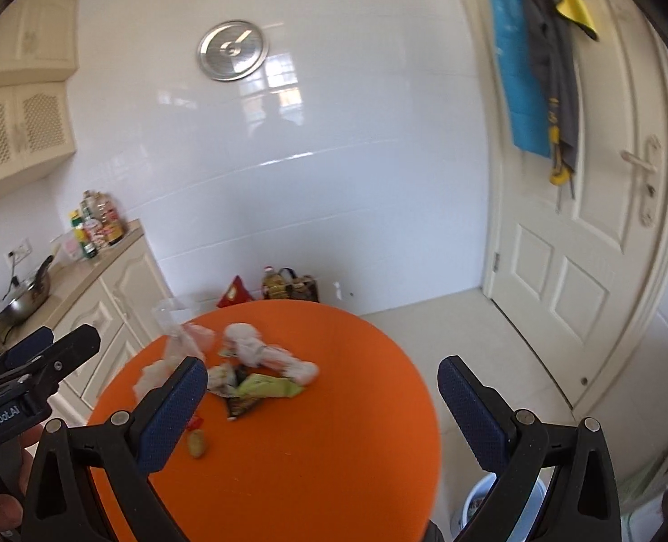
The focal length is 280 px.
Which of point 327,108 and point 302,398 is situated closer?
point 302,398

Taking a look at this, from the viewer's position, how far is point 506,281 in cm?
126.2

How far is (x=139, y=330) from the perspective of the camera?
3.233 ft

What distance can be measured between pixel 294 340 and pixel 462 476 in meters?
0.838

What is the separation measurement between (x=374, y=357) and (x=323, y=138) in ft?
3.162

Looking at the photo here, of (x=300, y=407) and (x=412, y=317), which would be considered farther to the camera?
(x=412, y=317)

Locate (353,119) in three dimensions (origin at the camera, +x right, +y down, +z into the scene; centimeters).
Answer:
(8.8, -63.6, 103.8)

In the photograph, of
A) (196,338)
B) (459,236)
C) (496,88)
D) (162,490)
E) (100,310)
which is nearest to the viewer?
(162,490)

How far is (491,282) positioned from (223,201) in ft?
4.798

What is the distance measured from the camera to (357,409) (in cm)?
32.0

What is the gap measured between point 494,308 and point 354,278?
829 millimetres

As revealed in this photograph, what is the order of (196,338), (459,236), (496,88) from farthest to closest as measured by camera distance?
(459,236)
(496,88)
(196,338)

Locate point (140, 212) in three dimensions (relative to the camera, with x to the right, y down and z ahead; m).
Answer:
(-0.932, -0.295, 1.088)

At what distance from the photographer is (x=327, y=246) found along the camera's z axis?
1315mm

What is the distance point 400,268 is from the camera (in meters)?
1.424

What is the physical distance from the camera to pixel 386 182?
1.193m

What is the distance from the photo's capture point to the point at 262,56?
0.847 m

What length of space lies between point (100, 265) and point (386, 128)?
130.8 centimetres

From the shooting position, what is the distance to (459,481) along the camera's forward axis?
68.6 centimetres

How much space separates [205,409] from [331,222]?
1027mm

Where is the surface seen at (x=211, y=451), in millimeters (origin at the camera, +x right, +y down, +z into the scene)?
(-158, 235, 280)

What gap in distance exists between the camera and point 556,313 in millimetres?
886

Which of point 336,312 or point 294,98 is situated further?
point 294,98
